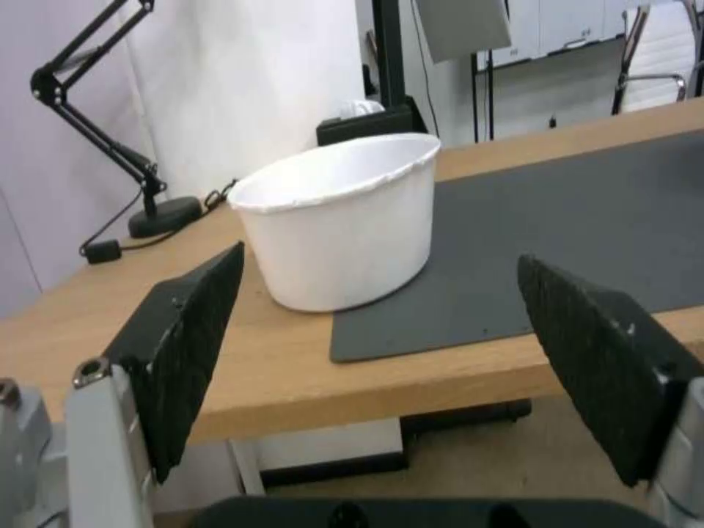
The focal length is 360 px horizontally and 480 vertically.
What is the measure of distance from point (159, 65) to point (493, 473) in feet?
4.05

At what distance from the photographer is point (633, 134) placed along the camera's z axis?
65.5 centimetres

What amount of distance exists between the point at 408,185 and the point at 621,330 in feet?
0.80

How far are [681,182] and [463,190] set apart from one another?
0.26 meters

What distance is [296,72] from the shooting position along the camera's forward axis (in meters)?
0.84

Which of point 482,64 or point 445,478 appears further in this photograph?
point 482,64

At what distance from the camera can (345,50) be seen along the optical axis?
0.82m

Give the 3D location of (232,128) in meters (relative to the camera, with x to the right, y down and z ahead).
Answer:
(-0.295, -0.254, 0.877)

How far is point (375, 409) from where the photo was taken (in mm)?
271

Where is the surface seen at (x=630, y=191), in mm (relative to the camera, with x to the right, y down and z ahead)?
(351, -71, 446)

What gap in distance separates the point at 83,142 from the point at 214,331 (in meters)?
1.02

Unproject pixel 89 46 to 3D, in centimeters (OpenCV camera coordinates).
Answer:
(-60.4, -37.8, 81.0)

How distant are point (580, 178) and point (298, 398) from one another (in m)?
0.47

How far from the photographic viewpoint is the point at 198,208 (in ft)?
2.47

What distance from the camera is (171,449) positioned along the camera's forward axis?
0.271 feet

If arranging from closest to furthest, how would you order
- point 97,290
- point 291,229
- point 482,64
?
point 291,229, point 97,290, point 482,64

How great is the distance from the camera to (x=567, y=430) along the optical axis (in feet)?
3.74

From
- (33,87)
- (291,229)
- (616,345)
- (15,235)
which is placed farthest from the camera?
(15,235)

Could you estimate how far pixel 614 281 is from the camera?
302mm

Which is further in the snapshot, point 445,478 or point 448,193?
point 445,478

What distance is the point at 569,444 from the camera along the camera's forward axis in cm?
109.9

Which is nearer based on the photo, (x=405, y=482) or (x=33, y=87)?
(x=33, y=87)

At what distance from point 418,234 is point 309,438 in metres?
0.95
